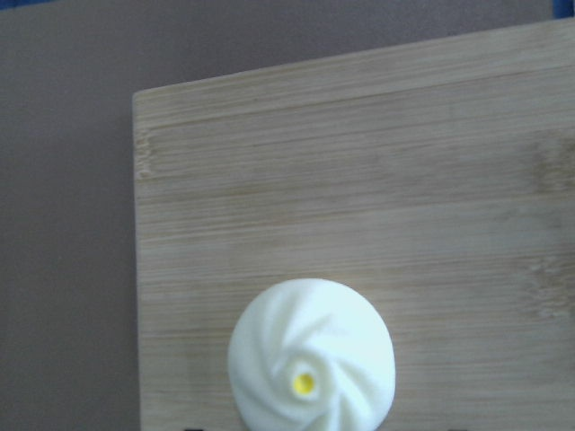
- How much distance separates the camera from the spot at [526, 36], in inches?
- Roughly 6.2 in from the viewpoint.
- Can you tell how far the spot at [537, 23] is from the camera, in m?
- Close to 0.158 m.
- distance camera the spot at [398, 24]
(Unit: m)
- I'd say 0.177 m.
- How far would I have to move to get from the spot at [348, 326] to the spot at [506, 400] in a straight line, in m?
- Approximately 0.066 m.
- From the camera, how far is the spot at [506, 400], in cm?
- Somewhere near 14.9 cm.
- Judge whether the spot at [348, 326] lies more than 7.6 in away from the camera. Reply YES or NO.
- NO.
